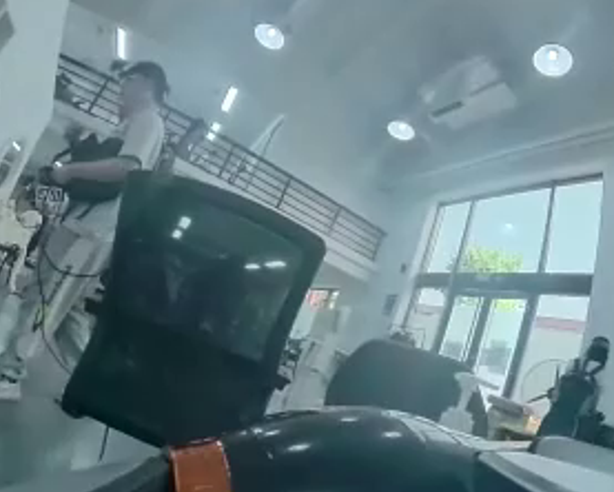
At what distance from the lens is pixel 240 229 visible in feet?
2.296

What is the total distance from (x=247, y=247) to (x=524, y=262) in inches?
208.44

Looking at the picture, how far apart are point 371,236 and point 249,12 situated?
5.177 metres

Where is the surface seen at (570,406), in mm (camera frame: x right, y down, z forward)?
(2149, 1263, 2025)

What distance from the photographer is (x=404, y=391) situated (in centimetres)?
70.3

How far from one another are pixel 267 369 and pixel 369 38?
6.001 meters

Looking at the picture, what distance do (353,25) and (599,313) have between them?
5616 millimetres

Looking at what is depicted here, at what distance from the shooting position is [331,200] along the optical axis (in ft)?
23.969

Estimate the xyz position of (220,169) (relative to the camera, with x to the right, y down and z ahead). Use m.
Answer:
(-1.672, -1.495, 6.433)

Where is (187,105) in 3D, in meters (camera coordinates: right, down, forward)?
(-2.411, -2.860, 6.482)

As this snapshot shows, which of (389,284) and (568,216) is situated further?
(389,284)

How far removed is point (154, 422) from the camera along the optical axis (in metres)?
0.656

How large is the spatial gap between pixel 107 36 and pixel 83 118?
70.62 inches

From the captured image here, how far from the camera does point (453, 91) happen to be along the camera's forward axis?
5.070m

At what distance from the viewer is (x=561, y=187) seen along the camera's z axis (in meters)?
4.551

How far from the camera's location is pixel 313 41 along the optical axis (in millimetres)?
5716

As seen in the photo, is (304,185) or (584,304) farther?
(304,185)

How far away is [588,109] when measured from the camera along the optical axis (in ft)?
13.310

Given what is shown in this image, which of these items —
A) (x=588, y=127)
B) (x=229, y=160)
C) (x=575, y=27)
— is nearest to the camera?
(x=575, y=27)

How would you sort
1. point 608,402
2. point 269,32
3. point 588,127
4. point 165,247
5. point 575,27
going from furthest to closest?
point 269,32, point 588,127, point 575,27, point 608,402, point 165,247

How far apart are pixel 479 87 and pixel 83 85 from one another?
667.2 centimetres

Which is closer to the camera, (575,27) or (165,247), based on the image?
(165,247)

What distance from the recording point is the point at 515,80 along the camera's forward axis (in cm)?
448.7
